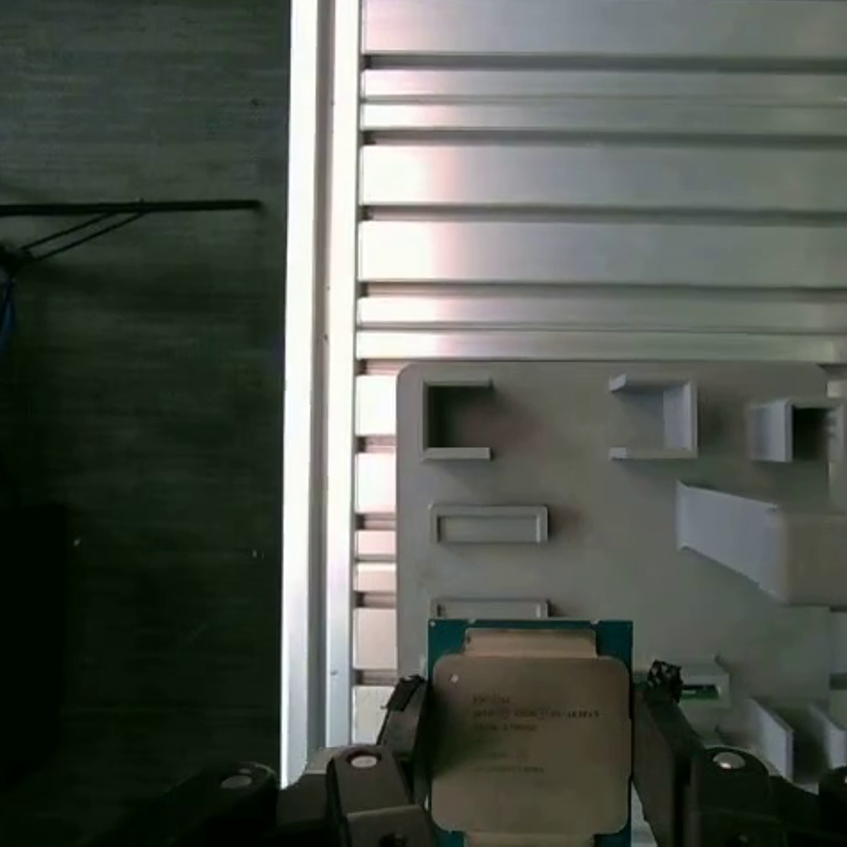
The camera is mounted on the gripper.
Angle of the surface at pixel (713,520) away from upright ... 0°
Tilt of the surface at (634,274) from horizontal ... 0°
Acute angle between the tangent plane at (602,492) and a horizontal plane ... 0°
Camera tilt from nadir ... 6°
